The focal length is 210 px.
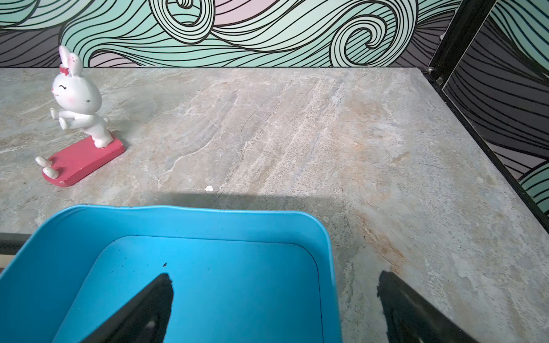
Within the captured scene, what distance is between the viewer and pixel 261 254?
0.177 metres

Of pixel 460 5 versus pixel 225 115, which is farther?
pixel 460 5

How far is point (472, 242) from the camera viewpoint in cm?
18.1

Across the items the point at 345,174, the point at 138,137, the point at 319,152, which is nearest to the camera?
the point at 345,174

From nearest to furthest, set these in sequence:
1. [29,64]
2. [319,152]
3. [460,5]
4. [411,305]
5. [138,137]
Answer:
[411,305] → [319,152] → [138,137] → [460,5] → [29,64]

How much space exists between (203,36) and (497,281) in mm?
495

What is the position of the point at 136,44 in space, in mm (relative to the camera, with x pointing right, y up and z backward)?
(-268, 232, -400)

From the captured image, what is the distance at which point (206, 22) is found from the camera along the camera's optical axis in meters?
0.371

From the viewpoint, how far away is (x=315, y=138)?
0.263 meters

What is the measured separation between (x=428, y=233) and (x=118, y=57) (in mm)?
575

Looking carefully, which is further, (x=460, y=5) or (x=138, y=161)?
(x=460, y=5)

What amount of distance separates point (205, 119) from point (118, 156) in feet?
0.370

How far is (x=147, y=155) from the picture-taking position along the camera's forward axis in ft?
0.825

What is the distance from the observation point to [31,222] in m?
0.203

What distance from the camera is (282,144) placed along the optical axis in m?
0.258

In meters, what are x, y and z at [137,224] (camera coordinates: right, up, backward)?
(-0.109, -0.039, -0.166)

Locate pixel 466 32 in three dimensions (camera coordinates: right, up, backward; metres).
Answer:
(0.322, 0.219, -0.343)

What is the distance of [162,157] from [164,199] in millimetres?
59

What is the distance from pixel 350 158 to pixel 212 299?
189 millimetres

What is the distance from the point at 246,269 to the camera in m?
0.170

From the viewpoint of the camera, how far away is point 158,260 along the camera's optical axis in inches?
6.87

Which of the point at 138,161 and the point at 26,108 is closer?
the point at 138,161

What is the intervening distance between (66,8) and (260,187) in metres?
0.483
